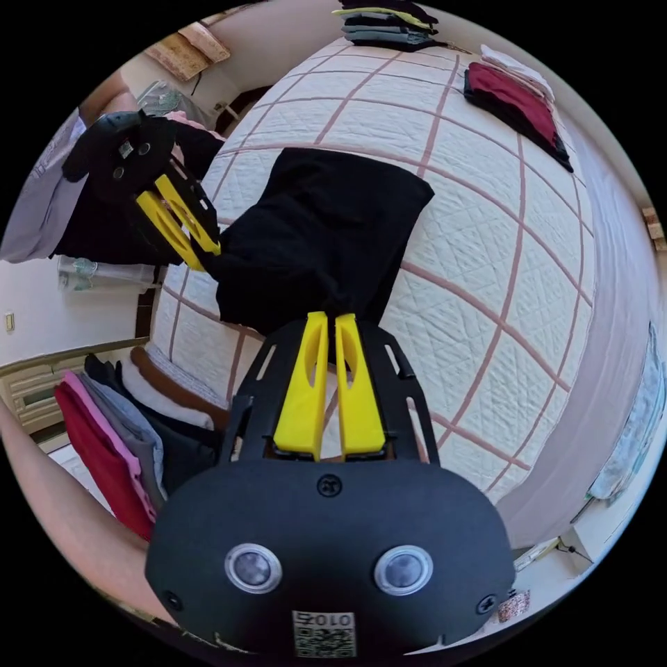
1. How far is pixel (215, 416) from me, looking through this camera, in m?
0.334 metres
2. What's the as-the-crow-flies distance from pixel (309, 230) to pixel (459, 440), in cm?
44.7 centimetres
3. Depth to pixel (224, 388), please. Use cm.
37.9 centimetres
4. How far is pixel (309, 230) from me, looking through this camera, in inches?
10.6 inches
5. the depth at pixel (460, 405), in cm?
28.5 centimetres
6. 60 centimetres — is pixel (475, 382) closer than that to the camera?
yep
